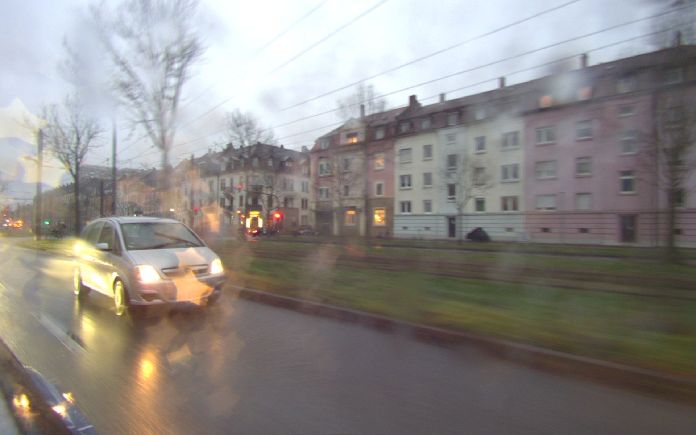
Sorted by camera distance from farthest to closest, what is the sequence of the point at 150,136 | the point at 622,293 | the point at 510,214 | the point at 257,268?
the point at 510,214, the point at 150,136, the point at 257,268, the point at 622,293

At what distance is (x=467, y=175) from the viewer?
38203 millimetres

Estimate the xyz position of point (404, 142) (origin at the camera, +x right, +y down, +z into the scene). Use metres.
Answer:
(7.47, -8.62, 43.55)

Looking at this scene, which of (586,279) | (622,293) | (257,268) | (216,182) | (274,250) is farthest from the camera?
(216,182)

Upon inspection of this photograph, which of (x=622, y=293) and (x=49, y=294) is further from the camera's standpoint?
(x=49, y=294)

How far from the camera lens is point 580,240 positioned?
31.3m

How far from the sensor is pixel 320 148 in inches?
2096

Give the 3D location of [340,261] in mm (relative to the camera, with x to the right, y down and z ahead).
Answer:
(-58, 1575, 12909)

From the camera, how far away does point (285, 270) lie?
9.75 meters

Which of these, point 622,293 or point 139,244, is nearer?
point 622,293

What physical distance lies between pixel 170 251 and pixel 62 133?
1942 centimetres

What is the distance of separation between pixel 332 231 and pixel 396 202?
1189 centimetres

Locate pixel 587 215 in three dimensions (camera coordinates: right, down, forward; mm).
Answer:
(21045, -106, 31112)

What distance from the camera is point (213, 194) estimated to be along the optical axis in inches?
2893

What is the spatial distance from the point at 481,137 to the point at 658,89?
35.8 meters

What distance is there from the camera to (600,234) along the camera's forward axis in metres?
30.5

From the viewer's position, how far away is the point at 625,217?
29544 millimetres

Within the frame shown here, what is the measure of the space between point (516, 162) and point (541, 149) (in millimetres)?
2393

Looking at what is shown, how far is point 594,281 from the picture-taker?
8.13 meters

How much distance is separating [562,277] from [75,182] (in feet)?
79.7

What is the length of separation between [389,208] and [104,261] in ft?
130

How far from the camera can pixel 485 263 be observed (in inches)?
480
